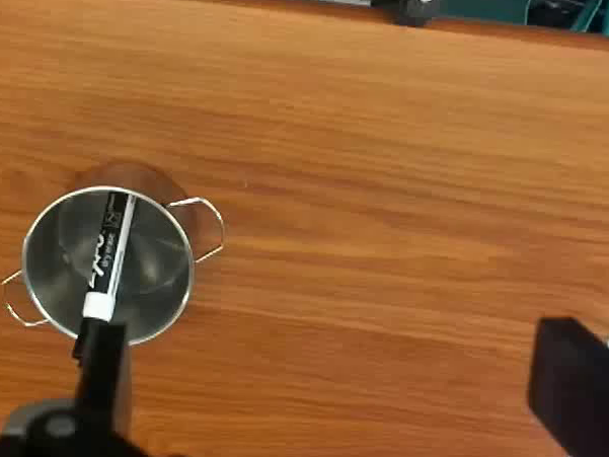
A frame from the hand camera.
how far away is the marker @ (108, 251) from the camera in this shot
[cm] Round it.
41 cm.

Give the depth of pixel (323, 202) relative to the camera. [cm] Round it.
46 cm.

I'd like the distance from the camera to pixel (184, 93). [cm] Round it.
43 cm.

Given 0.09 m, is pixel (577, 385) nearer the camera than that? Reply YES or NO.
NO.

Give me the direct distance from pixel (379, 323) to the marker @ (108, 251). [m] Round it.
0.19 m.

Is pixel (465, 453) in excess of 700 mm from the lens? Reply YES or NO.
NO.

